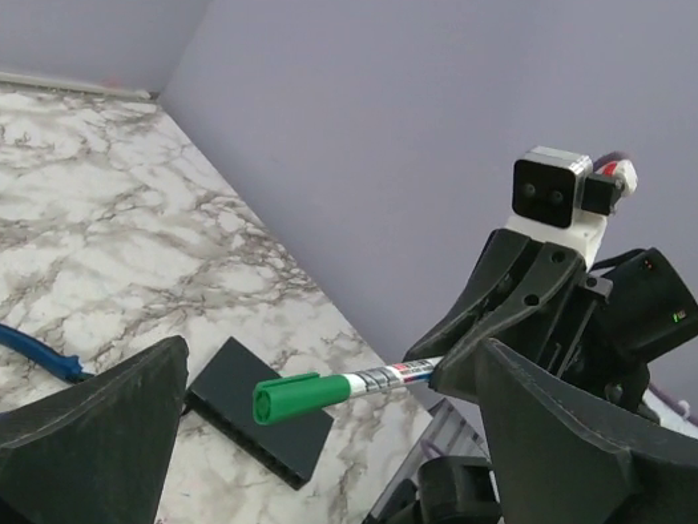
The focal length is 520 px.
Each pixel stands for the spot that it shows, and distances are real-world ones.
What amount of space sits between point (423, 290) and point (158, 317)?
0.405 m

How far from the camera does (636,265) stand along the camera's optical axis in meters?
0.352

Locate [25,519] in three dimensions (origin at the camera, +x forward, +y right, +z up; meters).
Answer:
(0.075, -0.048, -0.038)

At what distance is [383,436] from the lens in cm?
69.1

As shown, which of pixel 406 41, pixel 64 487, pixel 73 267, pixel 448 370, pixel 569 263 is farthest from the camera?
pixel 406 41

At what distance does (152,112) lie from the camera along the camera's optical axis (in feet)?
2.922

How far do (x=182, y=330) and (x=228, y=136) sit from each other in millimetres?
446

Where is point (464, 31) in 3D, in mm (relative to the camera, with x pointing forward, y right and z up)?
(722, 159, 316)

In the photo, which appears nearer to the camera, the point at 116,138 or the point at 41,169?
the point at 41,169

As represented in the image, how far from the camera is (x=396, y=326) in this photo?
0.848 m

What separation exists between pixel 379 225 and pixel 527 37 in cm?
33.1

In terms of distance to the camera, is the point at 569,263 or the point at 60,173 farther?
the point at 60,173

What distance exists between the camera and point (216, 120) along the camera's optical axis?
930mm

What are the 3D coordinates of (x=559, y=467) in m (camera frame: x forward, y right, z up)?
(0.088, 0.037, -0.036)

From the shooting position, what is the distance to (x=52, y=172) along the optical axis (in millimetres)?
636

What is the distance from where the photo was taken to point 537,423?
3.90 inches

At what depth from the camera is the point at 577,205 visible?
312 mm

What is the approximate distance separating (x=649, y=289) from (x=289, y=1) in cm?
70.9

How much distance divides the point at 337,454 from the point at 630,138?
0.537m

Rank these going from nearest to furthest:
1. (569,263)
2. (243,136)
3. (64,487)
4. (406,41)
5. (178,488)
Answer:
(64,487), (569,263), (178,488), (406,41), (243,136)

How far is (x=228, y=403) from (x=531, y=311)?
36.0 cm

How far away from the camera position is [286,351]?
26.95 inches

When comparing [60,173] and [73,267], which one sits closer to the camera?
[73,267]
